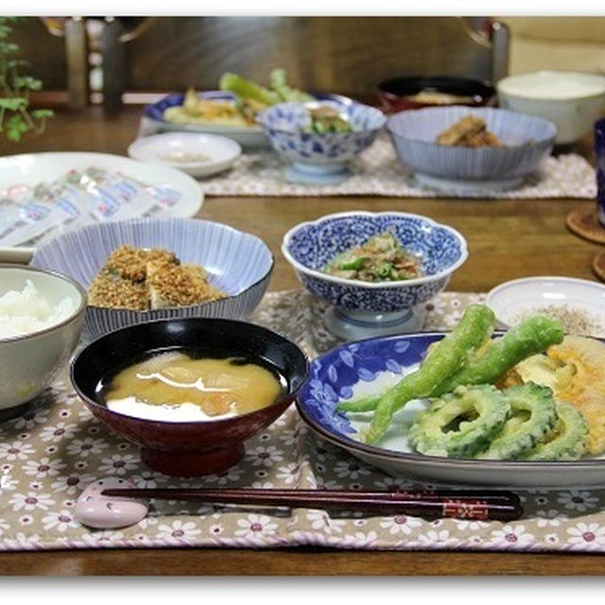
Jaw opening for the wooden chopsticks at 354,499? I need it in inches.
The wooden chopsticks at 354,499: about 0.3 inches.
Please, the length of the blue striped ceramic bowl at 188,243? I need it in inches.
I'd say 6.0 inches.
Give me the longest visible dimension of the red lacquer soup bowl at 188,435. I need it in inches.
My estimate is 4.6 inches.
Which is the more faraway one, the blue striped ceramic bowl at 188,243 or the red lacquer soup bowl at 188,435?
The blue striped ceramic bowl lies farther out.
Depth to the wooden chopsticks at 354,499, please. I need it in inches.
Roughly 33.1 inches.
